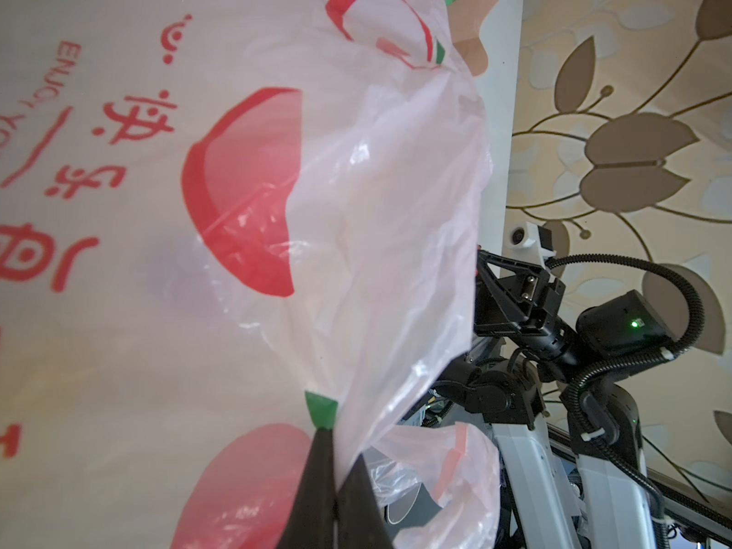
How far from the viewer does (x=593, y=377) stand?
0.37 meters

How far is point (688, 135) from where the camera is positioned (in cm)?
53.5

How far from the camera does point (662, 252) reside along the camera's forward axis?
574 millimetres

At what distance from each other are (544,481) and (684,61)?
2.030 feet

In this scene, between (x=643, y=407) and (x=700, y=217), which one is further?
(x=643, y=407)

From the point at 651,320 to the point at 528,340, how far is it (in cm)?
11.4

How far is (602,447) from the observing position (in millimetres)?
368

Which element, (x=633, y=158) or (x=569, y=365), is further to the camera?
(x=633, y=158)

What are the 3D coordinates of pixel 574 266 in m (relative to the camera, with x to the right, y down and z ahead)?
(0.413, -0.014, 0.662)

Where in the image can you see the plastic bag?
(399, 237)

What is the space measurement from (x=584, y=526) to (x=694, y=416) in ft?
1.10

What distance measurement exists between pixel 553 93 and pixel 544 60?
65 mm

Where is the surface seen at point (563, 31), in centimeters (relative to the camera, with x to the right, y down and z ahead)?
(36.4, -42.2, 62.2)

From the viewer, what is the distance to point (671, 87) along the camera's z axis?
541mm

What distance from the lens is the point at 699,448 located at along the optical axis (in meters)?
0.58

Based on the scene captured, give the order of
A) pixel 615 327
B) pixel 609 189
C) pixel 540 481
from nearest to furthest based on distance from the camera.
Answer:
pixel 615 327 < pixel 540 481 < pixel 609 189

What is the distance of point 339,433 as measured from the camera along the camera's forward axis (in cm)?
8.7

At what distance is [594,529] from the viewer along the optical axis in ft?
1.27
